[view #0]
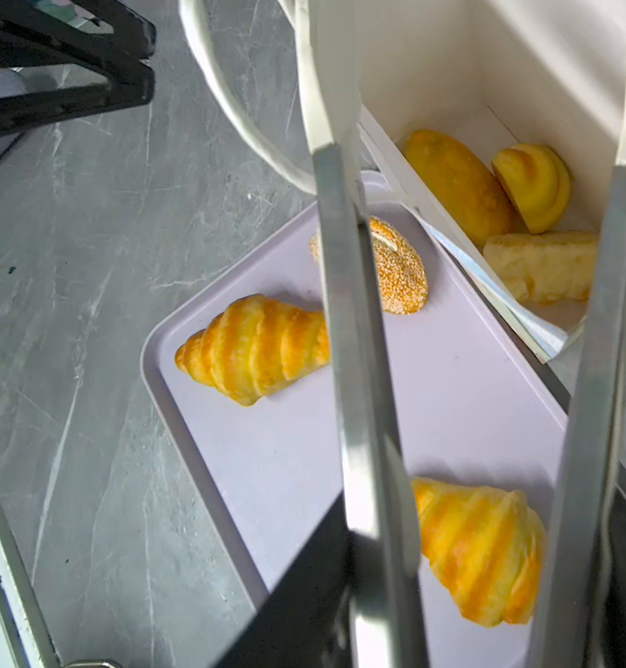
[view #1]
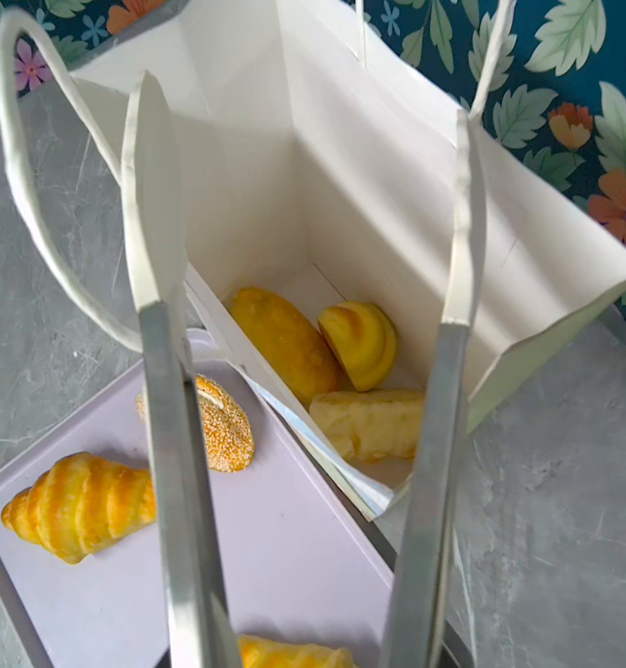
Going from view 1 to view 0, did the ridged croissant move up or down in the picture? Up.
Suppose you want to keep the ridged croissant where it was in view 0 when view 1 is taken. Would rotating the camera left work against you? No.
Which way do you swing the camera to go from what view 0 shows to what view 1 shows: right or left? Right.
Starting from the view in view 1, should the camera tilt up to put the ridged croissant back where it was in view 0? No.
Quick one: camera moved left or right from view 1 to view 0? Left.
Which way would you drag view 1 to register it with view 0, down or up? Up.
